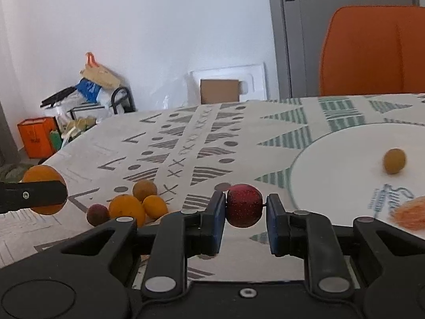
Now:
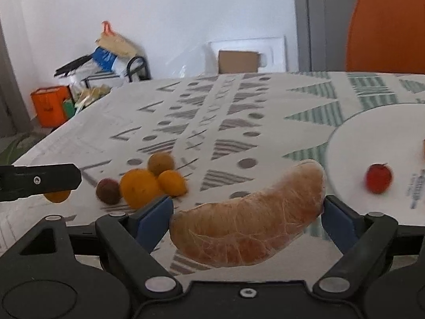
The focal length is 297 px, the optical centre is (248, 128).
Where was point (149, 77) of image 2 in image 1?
[133, 108]
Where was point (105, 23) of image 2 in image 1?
[89, 54]
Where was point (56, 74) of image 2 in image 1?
[42, 105]
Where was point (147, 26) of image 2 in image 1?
[130, 57]
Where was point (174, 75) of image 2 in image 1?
[157, 105]
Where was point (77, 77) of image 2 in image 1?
[62, 108]
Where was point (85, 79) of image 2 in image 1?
[71, 110]
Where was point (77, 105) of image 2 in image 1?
[64, 136]
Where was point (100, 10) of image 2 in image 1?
[83, 41]
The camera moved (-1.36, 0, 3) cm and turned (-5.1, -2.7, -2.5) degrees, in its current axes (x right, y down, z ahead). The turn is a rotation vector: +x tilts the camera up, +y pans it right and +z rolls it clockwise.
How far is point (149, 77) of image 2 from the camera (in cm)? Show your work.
In image 1: (133, 108)
Lens distortion: too large to triangulate
Depth by eye ≈ 192.8 cm
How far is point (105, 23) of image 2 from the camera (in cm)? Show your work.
In image 1: (89, 54)
Lens distortion: too large to triangulate
Depth by eye ≈ 175.9 cm
